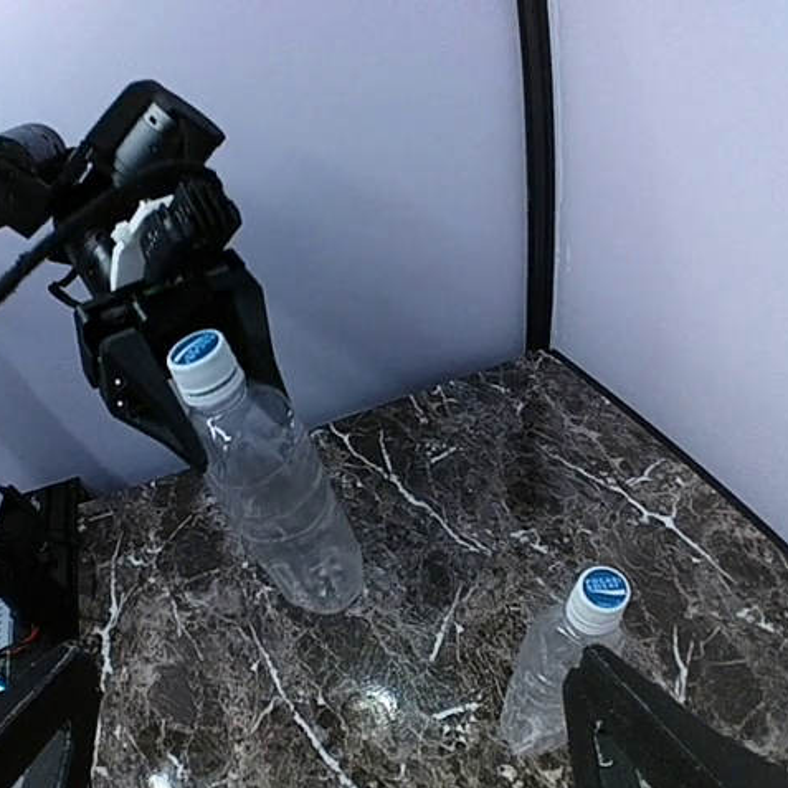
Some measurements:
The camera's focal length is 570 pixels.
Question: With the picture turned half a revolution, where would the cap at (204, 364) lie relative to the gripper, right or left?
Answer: Right.

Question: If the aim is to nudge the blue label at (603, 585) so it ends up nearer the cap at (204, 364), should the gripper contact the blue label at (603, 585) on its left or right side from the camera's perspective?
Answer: Right.

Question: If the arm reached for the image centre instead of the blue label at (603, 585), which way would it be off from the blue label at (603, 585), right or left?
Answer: Left.

